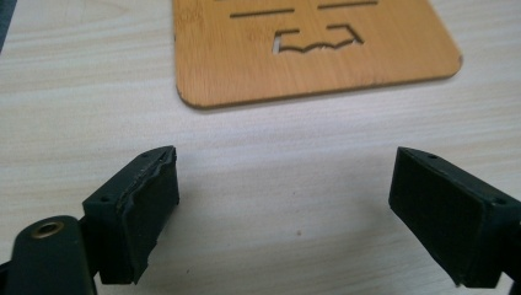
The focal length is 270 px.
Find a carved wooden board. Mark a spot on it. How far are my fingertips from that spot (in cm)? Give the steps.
Where the fingertips would meet: pixel (283, 165), depth: about 11.4 cm
Carved wooden board: pixel (264, 49), depth: about 13.3 cm
Ahead = object depth - fingertip depth = 13.3 - 11.4 = 1.9 cm
Right of the fingertips: about -0.8 cm
Down from the fingertips: about -5.6 cm
Straight-line distance = sqrt(ahead^2 + right^2 + down^2) = sqrt(1.9^2 + (-0.8)^2 + (-5.6)^2) = 6.0 cm
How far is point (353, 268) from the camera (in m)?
0.096
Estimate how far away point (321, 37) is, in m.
0.138
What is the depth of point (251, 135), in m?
0.116
